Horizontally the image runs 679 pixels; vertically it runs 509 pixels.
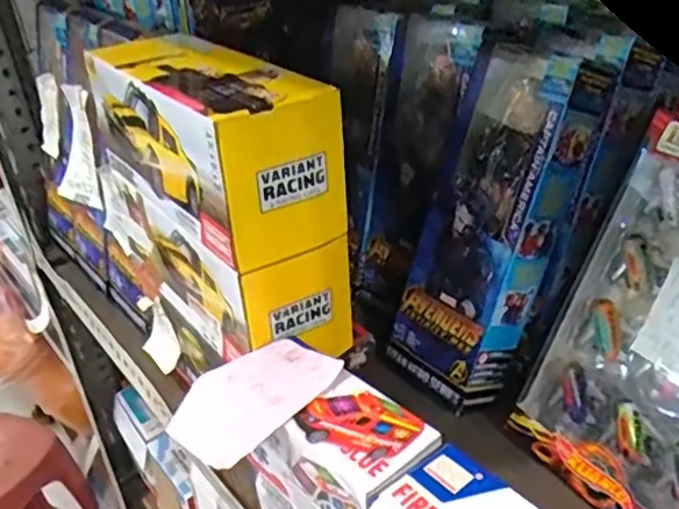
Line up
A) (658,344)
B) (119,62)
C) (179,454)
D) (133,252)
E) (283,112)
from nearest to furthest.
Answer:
(283,112) → (658,344) → (119,62) → (133,252) → (179,454)

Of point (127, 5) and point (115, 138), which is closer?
point (115, 138)

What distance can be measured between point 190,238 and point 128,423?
0.671 m

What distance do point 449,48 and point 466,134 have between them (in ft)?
0.273

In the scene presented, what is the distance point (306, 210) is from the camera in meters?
0.462

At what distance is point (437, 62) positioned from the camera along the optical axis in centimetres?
62.7

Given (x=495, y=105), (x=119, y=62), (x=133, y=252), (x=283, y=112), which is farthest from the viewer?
(x=133, y=252)

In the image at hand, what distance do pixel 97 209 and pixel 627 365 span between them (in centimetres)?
56.0

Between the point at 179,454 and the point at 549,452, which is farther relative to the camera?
the point at 179,454

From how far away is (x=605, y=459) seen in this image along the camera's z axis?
0.493m

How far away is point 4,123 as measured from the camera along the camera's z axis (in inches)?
37.56

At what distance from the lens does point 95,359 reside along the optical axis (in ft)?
3.567

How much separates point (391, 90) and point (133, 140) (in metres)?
0.269

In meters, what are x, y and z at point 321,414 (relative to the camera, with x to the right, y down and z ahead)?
(-0.011, 0.098, 0.417)

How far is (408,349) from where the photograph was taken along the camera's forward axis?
2.058 feet

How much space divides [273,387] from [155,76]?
24.1 cm

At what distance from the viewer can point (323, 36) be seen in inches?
29.13

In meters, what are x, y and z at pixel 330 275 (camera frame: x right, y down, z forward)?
(-0.006, 0.016, 0.499)

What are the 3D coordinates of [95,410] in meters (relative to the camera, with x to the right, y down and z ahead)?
(-0.417, 0.267, 1.167)

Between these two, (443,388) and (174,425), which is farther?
(443,388)

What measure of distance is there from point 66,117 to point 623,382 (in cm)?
66.0

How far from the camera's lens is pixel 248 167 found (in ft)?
1.380

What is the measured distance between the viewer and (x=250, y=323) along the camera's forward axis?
47.5 centimetres
